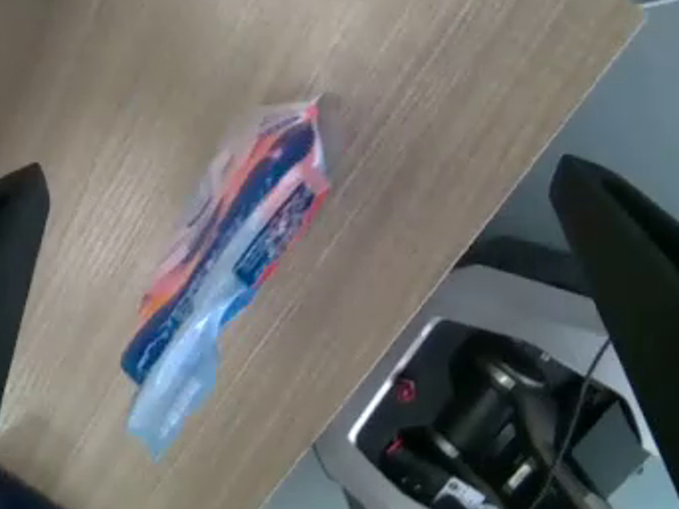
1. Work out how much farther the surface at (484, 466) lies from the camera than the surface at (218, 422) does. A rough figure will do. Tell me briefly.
24 in farther.
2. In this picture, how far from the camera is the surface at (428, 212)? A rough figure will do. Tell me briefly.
About 15 in.
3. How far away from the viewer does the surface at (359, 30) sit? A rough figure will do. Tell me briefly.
Roughly 14 in.
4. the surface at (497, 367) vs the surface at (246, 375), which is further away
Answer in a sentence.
That's the surface at (497, 367).
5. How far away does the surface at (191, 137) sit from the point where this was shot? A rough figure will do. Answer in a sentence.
That's 15 in.
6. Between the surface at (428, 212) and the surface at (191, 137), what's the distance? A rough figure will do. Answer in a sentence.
It comes to 6 in.
